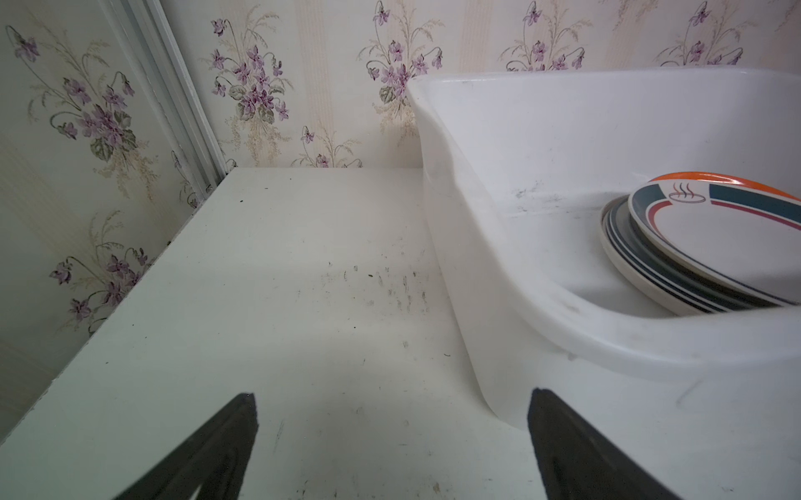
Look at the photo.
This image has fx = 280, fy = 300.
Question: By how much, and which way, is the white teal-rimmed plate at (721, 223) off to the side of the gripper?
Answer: Just about 31.7 centimeters right.

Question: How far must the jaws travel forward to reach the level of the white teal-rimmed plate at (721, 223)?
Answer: 19.0 centimeters from the fingertips.

